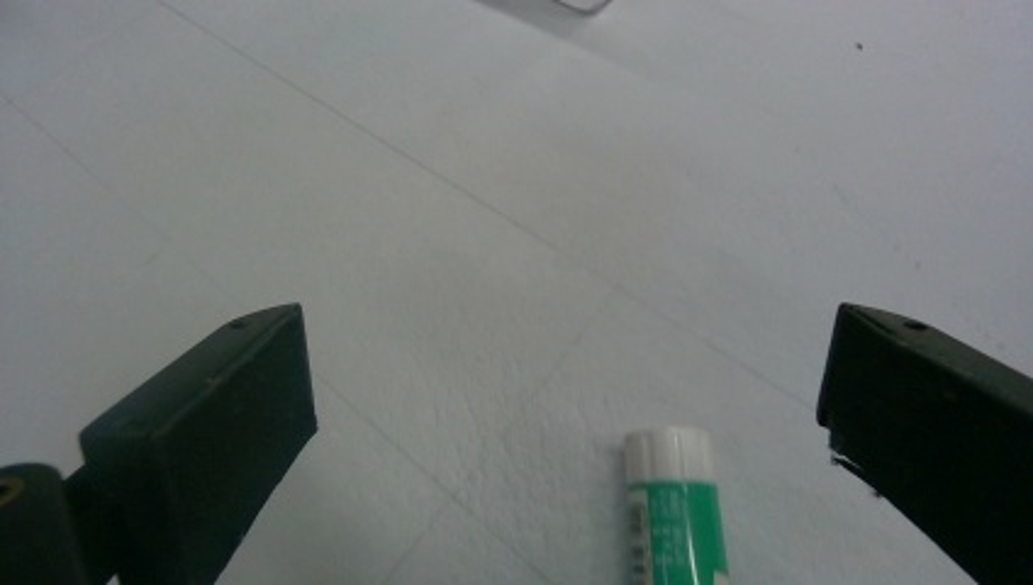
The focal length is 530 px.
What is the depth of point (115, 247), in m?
0.224
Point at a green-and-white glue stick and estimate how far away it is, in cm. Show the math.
Location: (668, 466)
Edge pixels: (630, 509), (717, 504)
Size in the image = √((717 − 630)² + (509 − 504)²) = 87 px
True size ≈ 2.3 cm
Distance from the camera = focal length × true size / size in the image = 530 × 2.3 / 87 = 14.0 cm
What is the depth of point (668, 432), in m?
0.148
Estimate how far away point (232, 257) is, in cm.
21.7
